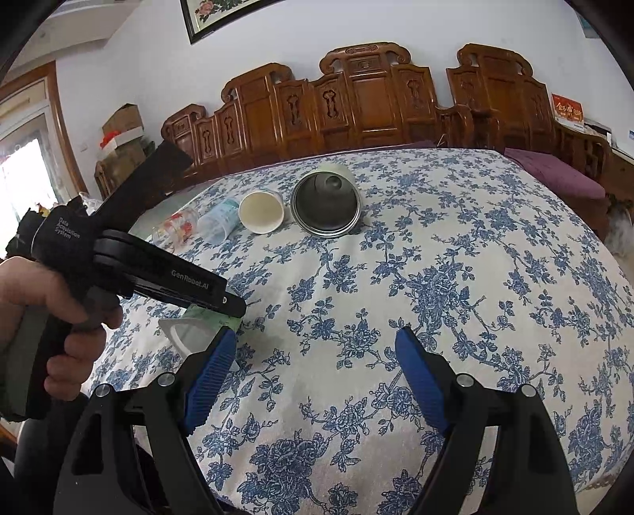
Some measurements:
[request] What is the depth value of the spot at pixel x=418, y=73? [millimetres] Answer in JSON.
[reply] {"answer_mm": 919}
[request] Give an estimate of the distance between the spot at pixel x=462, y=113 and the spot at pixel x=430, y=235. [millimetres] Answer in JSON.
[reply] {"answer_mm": 660}
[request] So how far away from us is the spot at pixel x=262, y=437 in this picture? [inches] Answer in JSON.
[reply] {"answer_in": 5.5}
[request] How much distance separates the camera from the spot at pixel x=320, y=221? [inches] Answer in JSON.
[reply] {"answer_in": 13.2}
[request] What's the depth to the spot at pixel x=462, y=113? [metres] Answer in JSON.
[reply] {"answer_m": 0.583}
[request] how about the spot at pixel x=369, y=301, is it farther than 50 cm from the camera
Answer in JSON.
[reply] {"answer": false}
